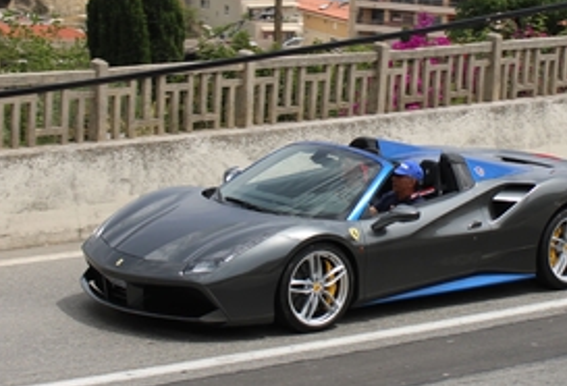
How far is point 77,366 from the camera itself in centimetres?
1031

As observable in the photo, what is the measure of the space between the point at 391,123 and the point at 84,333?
567cm

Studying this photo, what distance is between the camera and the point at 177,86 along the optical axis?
48.2 feet

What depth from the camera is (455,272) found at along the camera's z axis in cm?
1181

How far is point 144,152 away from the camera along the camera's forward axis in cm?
1422

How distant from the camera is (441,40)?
43246 mm

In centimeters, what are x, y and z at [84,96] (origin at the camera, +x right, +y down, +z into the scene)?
(-177, -86, 1430)

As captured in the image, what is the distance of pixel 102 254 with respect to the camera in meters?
11.1

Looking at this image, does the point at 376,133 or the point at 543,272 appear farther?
the point at 376,133

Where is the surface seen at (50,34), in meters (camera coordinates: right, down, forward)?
(-5.75, -3.95, 39.81)

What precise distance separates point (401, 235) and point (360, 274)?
44 centimetres

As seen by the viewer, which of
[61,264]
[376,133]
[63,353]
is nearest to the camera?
[63,353]

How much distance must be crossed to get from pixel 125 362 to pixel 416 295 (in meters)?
2.39

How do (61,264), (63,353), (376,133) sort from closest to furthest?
(63,353)
(61,264)
(376,133)

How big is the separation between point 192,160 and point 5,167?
180cm

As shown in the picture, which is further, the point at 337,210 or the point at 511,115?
the point at 511,115

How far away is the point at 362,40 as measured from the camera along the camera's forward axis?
46.5ft

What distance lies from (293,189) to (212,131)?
318cm

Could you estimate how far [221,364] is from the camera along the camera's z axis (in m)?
10.4

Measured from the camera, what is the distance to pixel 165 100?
14.6m

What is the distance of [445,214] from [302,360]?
6.16 ft

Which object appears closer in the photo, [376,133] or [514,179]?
[514,179]

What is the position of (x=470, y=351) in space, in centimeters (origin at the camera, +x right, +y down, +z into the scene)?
(127, 108, 1075)
